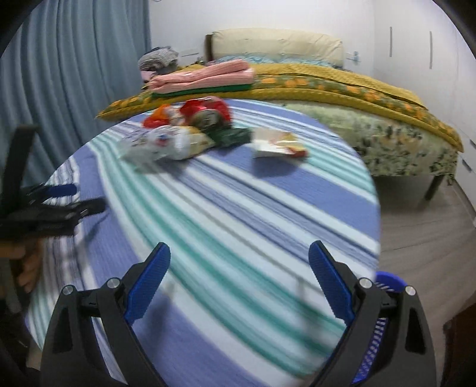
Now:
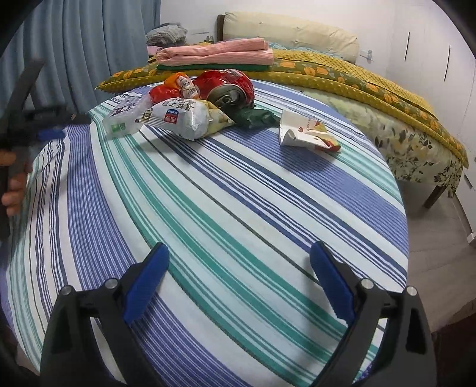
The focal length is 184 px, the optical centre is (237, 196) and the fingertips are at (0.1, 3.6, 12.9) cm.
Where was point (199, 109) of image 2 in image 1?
[183, 134]
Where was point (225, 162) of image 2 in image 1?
[206, 176]
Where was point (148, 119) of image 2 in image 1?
[143, 144]
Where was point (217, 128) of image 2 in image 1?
[200, 149]
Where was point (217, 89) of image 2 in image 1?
[198, 115]
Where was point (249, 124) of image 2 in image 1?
[227, 142]
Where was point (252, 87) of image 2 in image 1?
[228, 109]
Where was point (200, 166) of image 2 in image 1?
[186, 181]
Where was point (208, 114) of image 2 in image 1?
[191, 138]
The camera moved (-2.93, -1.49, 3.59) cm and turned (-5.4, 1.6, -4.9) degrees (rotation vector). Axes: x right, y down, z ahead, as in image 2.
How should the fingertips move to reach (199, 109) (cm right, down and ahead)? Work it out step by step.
Match in image 1: (183, 134)
Lens distortion: too large to triangulate
Depth by eye ≈ 16.9 cm
Right of the camera ≈ -3.9 cm
Down from the camera ≈ -8.9 cm
From the fingertips = (right, down, depth) - fingertips = (-3.9, -8.9, 16.9) - (0.1, 3.6, 12.9) = (-4.0, -12.5, 4.0) cm
Would the fingertips close on that exact spot? no
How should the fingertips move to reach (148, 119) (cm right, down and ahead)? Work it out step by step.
Match in image 1: (143, 144)
Lens distortion: too large to triangulate
Depth by eye ≈ 17.4 cm
Right of the camera ≈ -10.0 cm
Down from the camera ≈ -8.6 cm
From the fingertips = (right, down, depth) - fingertips = (-10.0, -8.6, 17.4) - (0.1, 3.6, 12.9) = (-10.1, -12.2, 4.5) cm
Would the fingertips close on that exact spot? no
